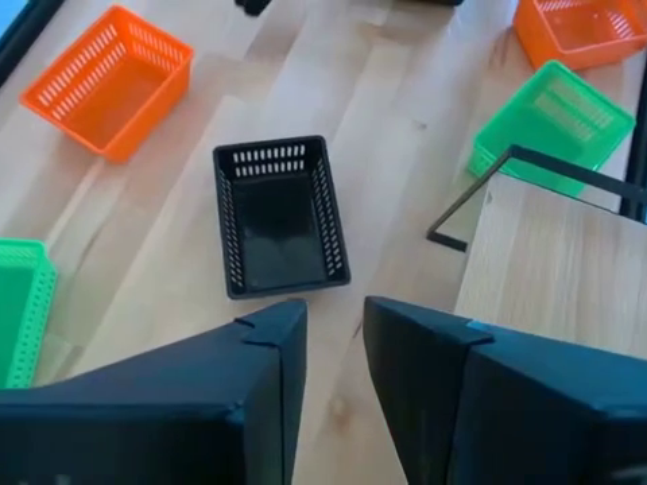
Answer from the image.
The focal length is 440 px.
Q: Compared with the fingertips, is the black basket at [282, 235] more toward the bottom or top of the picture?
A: top
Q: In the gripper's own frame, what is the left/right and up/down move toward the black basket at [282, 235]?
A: left by 20 millimeters, down by 95 millimeters
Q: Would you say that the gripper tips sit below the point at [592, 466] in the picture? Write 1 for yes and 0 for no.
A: 0
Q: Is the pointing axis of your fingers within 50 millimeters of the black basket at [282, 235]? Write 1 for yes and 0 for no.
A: 0
